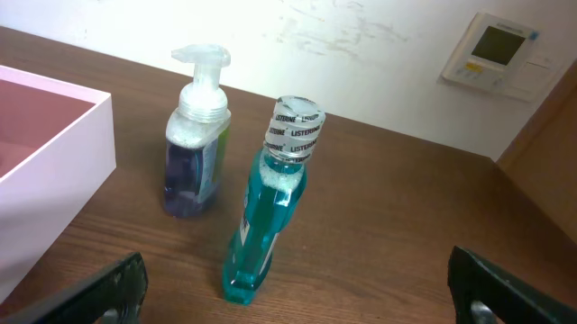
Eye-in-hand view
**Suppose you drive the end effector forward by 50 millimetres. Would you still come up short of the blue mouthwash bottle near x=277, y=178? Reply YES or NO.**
YES

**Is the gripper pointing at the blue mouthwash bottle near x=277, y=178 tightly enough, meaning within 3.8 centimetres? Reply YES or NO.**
YES

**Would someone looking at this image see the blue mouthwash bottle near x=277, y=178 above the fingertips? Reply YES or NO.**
YES

